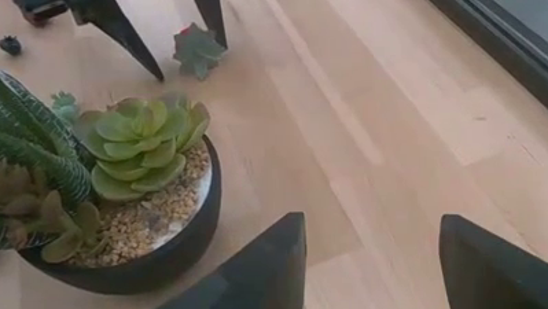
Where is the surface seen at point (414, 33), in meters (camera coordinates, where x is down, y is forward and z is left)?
(-0.114, 0.409, -0.133)

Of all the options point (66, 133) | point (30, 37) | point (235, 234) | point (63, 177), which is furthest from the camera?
point (30, 37)

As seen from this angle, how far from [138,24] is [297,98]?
7.12 inches

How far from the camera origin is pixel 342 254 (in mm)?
259

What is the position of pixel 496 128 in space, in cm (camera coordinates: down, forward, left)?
(-2.0, 32.3, -17.1)

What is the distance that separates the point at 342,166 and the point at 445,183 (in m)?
0.071

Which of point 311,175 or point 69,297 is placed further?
point 311,175

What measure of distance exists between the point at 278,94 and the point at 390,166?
0.111 metres

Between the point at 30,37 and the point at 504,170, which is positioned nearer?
the point at 504,170

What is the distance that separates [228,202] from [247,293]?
0.224 meters

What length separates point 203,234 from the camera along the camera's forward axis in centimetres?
22.7

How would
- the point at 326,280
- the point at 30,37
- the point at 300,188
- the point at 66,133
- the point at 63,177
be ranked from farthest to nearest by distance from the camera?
1. the point at 30,37
2. the point at 300,188
3. the point at 326,280
4. the point at 66,133
5. the point at 63,177

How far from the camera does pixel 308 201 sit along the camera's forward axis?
0.287m

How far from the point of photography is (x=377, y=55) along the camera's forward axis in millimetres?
389

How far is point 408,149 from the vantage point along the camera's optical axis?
31.3cm

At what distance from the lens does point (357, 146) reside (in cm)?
31.7

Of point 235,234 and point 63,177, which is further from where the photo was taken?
point 235,234

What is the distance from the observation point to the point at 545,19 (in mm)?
2129

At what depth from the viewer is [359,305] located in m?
0.237

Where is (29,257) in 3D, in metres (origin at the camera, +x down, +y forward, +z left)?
(0.045, 0.205, 0.106)

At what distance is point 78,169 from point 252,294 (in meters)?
0.154

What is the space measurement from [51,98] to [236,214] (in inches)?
7.10

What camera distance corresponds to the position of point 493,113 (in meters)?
0.335
